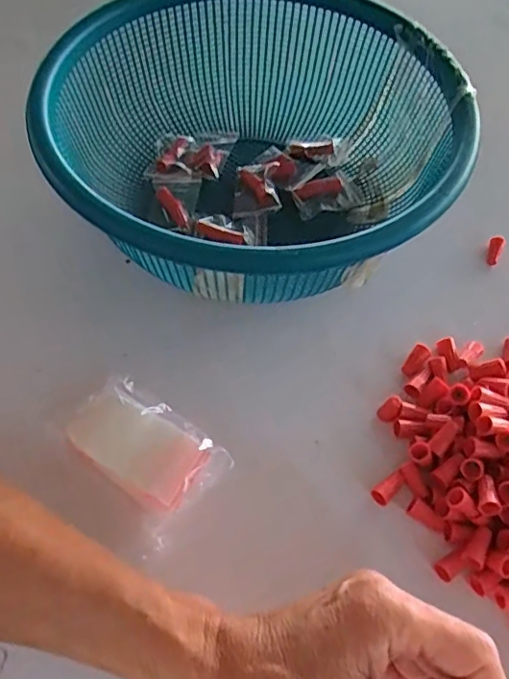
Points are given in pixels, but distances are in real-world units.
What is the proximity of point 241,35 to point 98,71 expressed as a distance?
0.132 metres

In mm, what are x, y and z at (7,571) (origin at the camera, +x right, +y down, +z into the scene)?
(-112, 106, 259)

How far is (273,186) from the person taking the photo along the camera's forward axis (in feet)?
1.514

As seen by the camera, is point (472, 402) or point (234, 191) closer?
point (472, 402)

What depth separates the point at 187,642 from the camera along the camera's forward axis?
24.7cm

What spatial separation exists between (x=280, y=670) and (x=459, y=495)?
14.3 cm

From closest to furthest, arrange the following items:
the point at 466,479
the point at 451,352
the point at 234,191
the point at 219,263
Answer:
the point at 219,263, the point at 466,479, the point at 451,352, the point at 234,191

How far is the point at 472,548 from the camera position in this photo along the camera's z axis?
1.039 ft

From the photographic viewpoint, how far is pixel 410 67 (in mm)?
439

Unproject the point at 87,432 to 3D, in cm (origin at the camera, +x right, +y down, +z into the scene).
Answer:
(-10.1, 5.6, 34.3)

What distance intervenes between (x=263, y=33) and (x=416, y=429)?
36.6 centimetres

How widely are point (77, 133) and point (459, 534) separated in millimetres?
375

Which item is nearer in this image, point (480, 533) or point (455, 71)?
point (480, 533)

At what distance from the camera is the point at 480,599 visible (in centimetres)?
31.5

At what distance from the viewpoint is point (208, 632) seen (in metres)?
0.253

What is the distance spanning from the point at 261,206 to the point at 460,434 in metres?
0.230

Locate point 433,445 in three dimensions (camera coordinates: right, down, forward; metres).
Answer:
(0.108, 0.064, 0.344)

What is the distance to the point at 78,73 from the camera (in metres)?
0.443

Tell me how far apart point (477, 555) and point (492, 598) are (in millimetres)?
25

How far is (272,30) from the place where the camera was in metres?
0.488

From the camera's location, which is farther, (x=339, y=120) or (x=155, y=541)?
(x=339, y=120)

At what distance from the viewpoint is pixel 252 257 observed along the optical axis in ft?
0.971

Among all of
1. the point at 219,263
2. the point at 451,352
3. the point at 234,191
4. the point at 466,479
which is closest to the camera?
the point at 219,263
